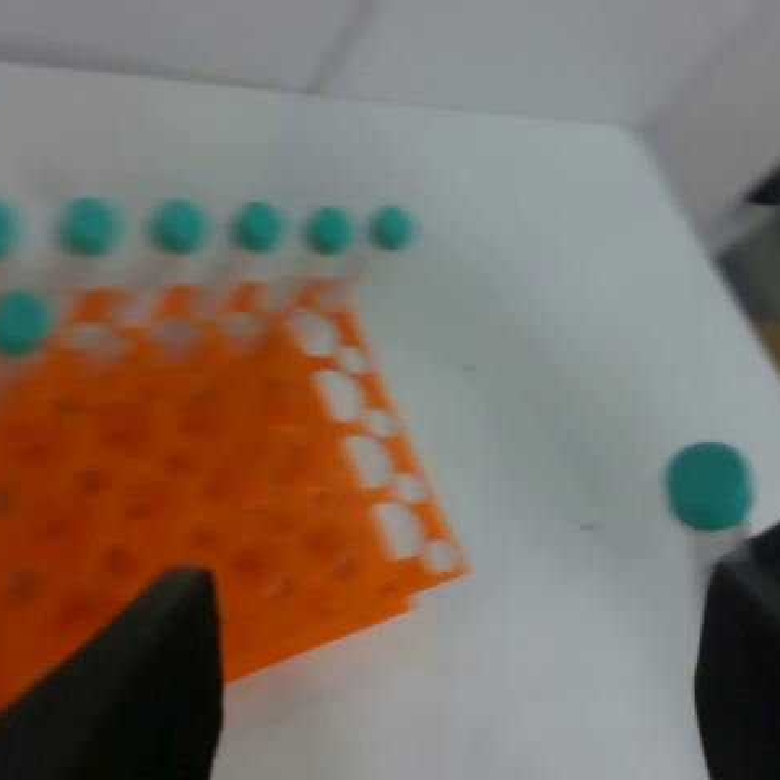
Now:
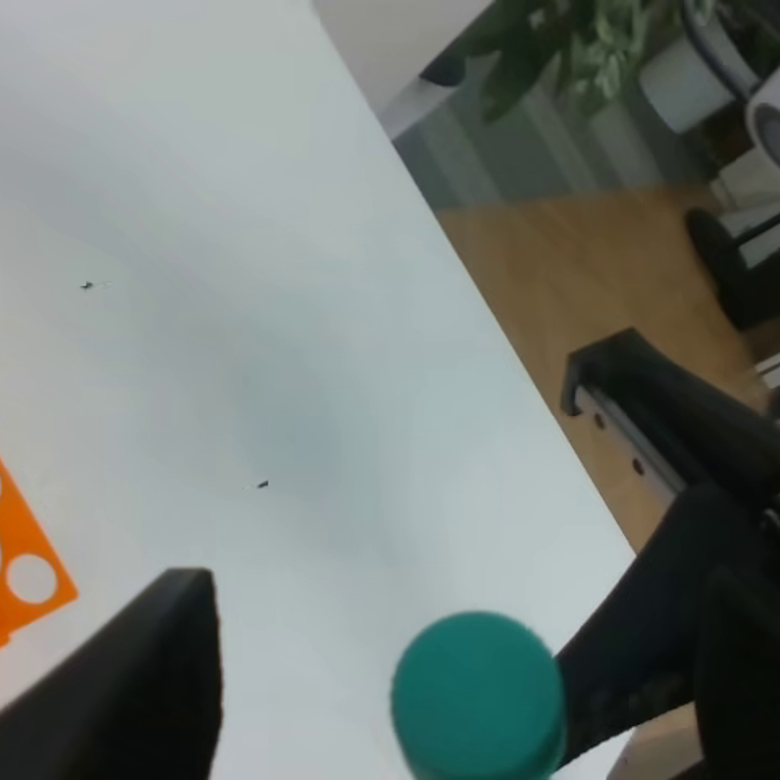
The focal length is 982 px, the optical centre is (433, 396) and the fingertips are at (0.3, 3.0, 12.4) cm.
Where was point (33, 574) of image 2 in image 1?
[442, 553]
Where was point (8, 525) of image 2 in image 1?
[430, 518]
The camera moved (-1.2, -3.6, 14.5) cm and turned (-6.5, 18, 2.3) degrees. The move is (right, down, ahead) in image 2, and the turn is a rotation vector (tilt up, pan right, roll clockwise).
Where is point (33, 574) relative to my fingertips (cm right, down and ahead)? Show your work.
Match in image 1: (442, 553)
Lens distortion: small
Without the rotation = (442, 553) rotated by (6.5, -18, -2.3) degrees = (130, 450)
Disparity in y = 450 - 574 = -124 px
Pixels from centre = 450 - 396 = 54 px
Depth = (focal length * move down - pixels from centre * move ahead) / disparity = (982 * (-3.6) - 54 * 14.5) / (-124) = (-3535.2 - 783) / (-124) = -4318.2 / (-124) = 34.8 cm
Right of the camera: about -14.0 cm
Down from the camera: about 6.2 cm
From the fingertips = (right, down, depth) - fingertips = (-14.0, 6.2, 34.8) - (0.3, 3.0, 12.4) = (-14.3, 3.2, 22.4) cm
If I closed now, would that point be between the fingertips? no
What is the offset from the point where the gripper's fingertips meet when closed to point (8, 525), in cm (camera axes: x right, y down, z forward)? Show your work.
Match in image 1: (430, 518)
Lens distortion: small
Without the rotation = (430, 518) rotated by (6.5, -18, -2.3) degrees = (115, 415)
Disparity in y = 415 - 525 = -110 px
Pixels from centre = 415 - 396 = 19 px
Depth = (focal length * move down - pixels from centre * move ahead) / disparity = (982 * (-3.6) - 19 * 14.5) / (-110) = (-3535.2 - 275.5) / (-110) = -3810.7 / (-110) = 34.6 cm
Right of the camera: about -14.8 cm
Down from the camera: about 4.5 cm
From the fingertips = (right, down, depth) - fingertips = (-14.8, 4.5, 34.6) - (0.3, 3.0, 12.4) = (-15.1, 1.5, 22.2) cm
If I closed now, would that point be between the fingertips? no
